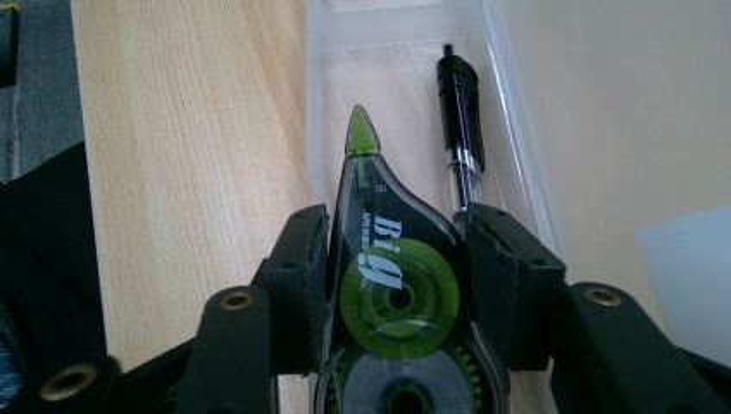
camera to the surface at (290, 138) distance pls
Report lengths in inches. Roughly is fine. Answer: About 6in
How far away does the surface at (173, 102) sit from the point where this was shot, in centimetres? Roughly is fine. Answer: About 17cm
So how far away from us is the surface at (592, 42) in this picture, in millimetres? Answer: About 165mm
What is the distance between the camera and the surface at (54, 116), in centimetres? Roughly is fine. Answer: About 93cm
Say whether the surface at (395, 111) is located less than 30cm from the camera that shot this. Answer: Yes
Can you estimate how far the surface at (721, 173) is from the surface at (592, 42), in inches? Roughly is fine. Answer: About 3in
